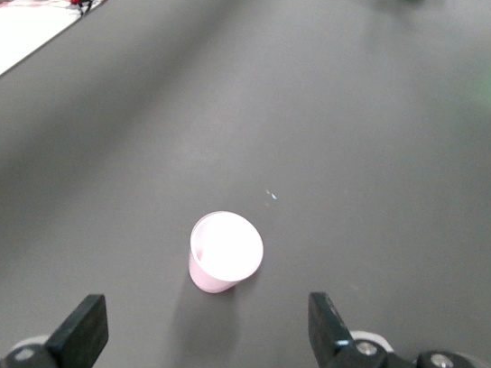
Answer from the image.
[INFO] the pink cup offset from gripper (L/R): Right by 0.5 cm
